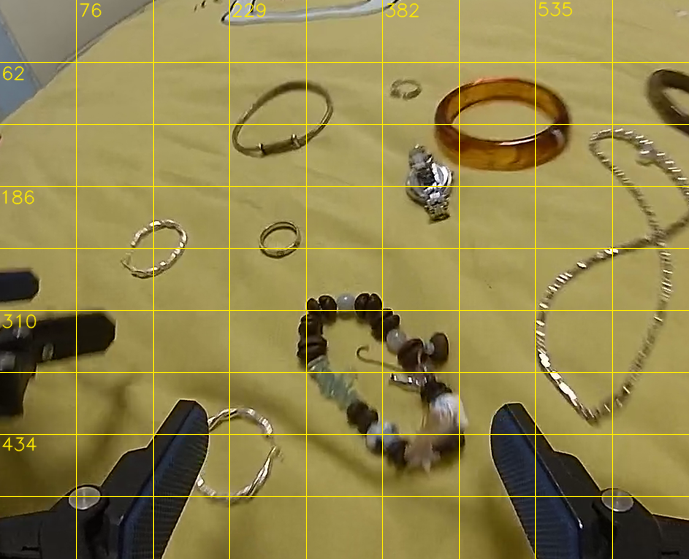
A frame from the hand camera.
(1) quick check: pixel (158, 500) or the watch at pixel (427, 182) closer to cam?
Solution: pixel (158, 500)
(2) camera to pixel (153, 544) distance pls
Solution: around 7.2 centimeters
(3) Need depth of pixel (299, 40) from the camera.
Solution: around 35.4 centimeters
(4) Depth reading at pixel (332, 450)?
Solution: around 14.8 centimeters
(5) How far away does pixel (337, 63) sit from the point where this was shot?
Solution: around 31.1 centimeters
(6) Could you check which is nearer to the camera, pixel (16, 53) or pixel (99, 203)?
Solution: pixel (99, 203)
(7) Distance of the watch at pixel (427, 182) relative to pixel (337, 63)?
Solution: around 15.7 centimeters
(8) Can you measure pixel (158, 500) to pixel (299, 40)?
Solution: around 37.5 centimeters
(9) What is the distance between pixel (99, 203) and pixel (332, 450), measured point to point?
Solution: around 24.4 centimeters
